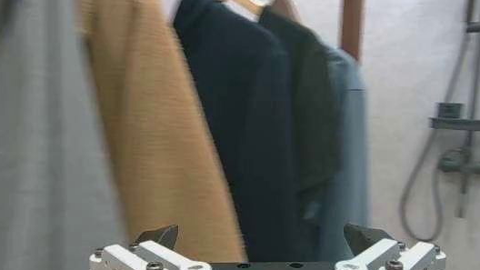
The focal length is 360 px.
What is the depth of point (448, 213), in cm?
142.9
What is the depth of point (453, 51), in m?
1.398
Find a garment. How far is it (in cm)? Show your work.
Position in the image: (238, 63)
Edge pixels: (217, 2), (298, 252)
Apparent span = sqrt((298 - 217)**2 + (252 - 2)**2) = 263 px
True span ~ 31.8 cm
Depth = focal length * true span / apparent span = 360 * 31.8 / 263 = 43.5 cm
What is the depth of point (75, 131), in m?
0.238
